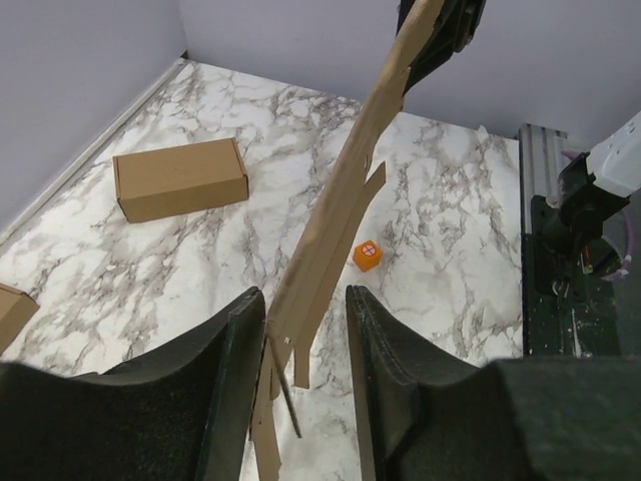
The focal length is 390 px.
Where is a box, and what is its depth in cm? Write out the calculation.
Pixel: (185, 179)
Opposite edges: (116, 191), (244, 170)
Span in pixels = √((244 - 116)² + (191 - 170)²) = 130 px
Real span ≈ 17.9 cm
Distance from the camera = focal length · real span / span in pixels = 390 · 17.9 / 130 = 53.7 cm
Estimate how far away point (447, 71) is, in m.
0.761
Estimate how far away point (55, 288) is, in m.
0.505
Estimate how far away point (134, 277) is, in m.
0.525
